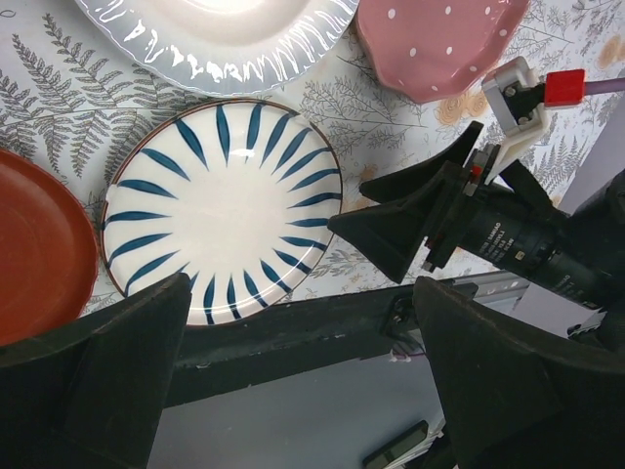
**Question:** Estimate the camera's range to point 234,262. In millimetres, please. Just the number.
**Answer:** 342

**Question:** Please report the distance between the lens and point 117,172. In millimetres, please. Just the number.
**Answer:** 242

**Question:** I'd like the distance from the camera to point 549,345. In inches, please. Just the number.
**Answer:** 3.2

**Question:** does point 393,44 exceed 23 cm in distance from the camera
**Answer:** Yes.

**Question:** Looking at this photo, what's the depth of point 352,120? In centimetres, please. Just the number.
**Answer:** 33.9

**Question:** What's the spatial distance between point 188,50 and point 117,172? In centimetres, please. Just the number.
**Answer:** 8.8

